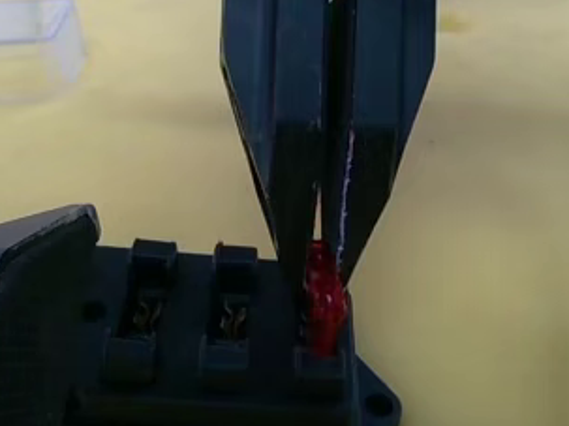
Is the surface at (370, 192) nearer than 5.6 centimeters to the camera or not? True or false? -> false
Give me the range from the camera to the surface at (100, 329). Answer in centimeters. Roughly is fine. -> 12 centimeters or so.
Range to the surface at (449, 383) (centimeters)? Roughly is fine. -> Maybe 15 centimeters.
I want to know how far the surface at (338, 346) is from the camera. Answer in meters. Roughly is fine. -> Roughly 0.12 meters.
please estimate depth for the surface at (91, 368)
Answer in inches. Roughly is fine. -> Approximately 5 inches.
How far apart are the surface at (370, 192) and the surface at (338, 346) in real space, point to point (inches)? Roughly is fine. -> About 1 inch.
